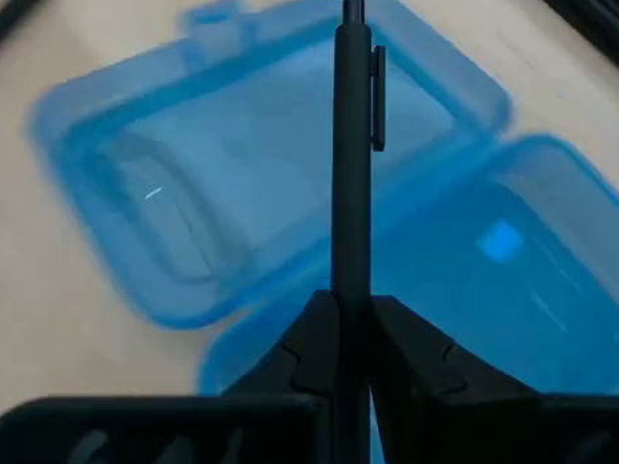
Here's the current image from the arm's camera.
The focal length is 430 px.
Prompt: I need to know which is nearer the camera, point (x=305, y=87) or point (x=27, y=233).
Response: point (x=27, y=233)

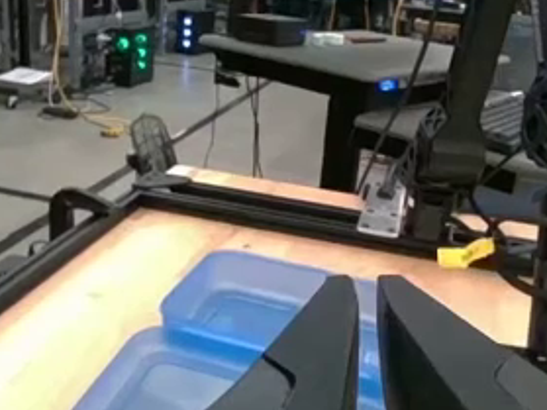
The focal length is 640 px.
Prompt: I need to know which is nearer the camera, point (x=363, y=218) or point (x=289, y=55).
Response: point (x=363, y=218)

